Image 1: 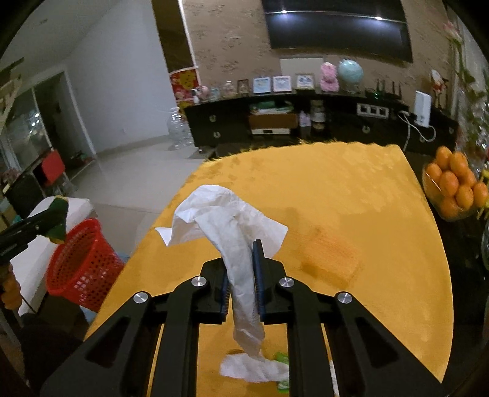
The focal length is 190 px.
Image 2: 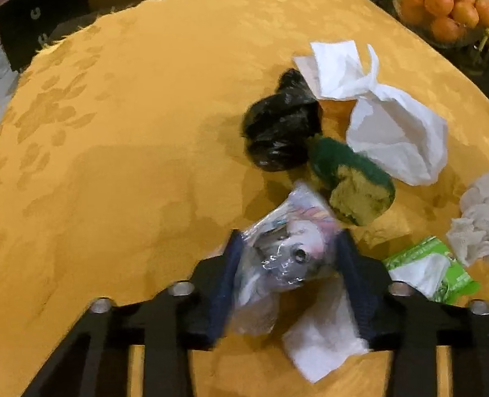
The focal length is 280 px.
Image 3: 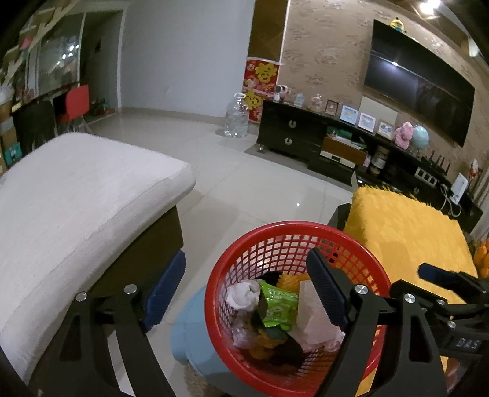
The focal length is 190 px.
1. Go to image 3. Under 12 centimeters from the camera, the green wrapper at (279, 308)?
No.
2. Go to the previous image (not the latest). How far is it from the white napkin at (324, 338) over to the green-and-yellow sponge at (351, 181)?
8.4 centimeters.
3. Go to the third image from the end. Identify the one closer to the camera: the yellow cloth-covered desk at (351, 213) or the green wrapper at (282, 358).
The green wrapper.
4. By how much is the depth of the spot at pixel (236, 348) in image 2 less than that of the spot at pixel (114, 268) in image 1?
18.3 centimeters.
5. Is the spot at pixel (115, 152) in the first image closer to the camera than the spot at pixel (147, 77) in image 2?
No.
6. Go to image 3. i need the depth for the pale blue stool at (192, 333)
25.6 centimeters.
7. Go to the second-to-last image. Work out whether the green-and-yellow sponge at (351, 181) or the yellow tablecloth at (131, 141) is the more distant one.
The yellow tablecloth.
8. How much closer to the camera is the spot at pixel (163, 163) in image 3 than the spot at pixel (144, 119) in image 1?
165.4 centimeters.
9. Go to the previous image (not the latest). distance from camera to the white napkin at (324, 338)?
11.4 centimeters.
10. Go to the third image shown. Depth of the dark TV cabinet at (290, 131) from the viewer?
130.8 centimeters.
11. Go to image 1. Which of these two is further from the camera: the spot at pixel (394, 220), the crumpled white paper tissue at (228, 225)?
The spot at pixel (394, 220).
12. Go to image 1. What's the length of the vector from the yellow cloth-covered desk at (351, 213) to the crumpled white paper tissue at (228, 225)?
27.5 centimeters.
